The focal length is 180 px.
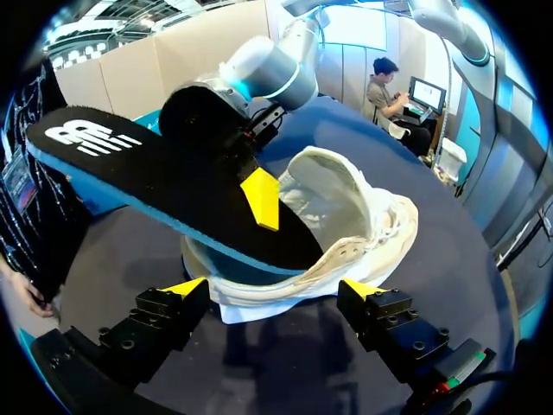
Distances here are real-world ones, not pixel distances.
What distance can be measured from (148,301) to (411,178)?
0.462 metres

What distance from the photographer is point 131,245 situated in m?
0.260

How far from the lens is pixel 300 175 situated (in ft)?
0.485

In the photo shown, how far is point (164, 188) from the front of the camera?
0.241ft

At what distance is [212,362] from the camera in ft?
0.467

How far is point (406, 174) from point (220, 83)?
0.412m

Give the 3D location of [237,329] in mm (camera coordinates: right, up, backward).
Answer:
(-42, -132, -171)

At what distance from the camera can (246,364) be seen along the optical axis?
142 millimetres

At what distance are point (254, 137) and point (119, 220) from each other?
38.1cm

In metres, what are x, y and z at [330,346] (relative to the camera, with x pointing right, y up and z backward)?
(0.059, -0.142, -0.149)

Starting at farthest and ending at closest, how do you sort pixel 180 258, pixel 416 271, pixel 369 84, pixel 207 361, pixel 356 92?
pixel 356 92
pixel 369 84
pixel 180 258
pixel 416 271
pixel 207 361

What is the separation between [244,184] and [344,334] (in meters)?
0.183

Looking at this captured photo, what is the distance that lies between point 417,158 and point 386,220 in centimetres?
38.4

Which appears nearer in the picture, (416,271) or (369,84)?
(416,271)

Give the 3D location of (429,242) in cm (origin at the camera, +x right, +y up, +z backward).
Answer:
(24.9, -4.9, -21.4)

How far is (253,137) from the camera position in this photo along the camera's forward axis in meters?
0.164

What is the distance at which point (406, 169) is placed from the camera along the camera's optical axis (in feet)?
1.128

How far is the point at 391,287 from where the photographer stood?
18.3 cm

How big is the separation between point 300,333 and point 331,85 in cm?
227.7

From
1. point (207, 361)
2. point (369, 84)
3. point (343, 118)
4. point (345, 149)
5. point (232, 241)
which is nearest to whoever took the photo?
point (232, 241)

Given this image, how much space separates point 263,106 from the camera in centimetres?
73.0

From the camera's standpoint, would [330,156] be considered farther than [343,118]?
No

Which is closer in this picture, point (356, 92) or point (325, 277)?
point (325, 277)
